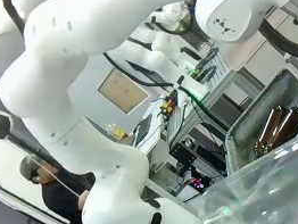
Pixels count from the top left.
Question: How far does the camera sit from point <212, 78>?
Answer: 2.44 m.

Question: Could you estimate how far point <180, 105> is from the camera?
Answer: 2.51 m.

Question: Point <296, 132> or point <170, 148>, farther from camera?
Answer: Point <170, 148>.

